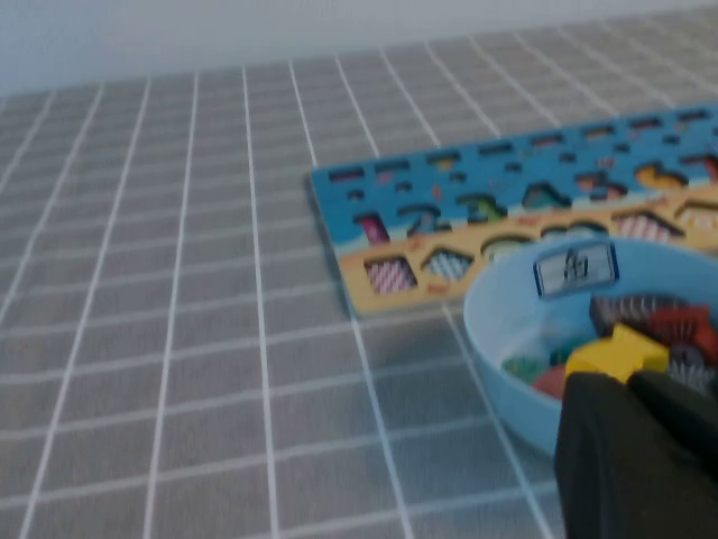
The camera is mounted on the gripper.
What's the length of the vector from the surface at (498, 124) to the light blue bowl at pixel (493, 336), in millimeters? Roughly is fine. Number only. 284
Checking: how far is the light blue bowl at pixel (493, 336) from my camera right now, in millimeters? Roughly is fine. Number only. 313
Between the surface at (396, 395) and the surface at (498, 124), which is at greater depth? surface at (498, 124)
camera to the surface at (436, 76) distance pls
I need it in millimeters. Roughly is fine. Number only. 652
From where this photo was taken, how far away is the surface at (54, 118), in millimeters? Roughly is fine. Number only. 651
